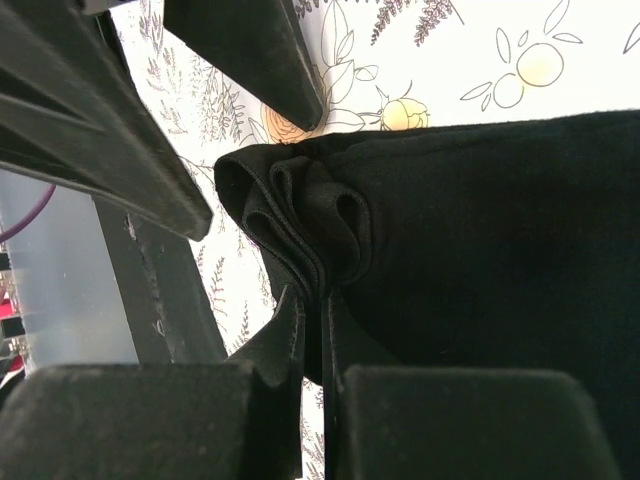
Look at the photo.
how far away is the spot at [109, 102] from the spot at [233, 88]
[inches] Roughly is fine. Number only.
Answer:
5
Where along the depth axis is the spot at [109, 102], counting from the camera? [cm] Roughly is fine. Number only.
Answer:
8
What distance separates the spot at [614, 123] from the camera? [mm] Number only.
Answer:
97
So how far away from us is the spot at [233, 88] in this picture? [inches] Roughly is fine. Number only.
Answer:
8
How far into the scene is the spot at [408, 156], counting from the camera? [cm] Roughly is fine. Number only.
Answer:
13
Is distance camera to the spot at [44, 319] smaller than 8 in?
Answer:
No
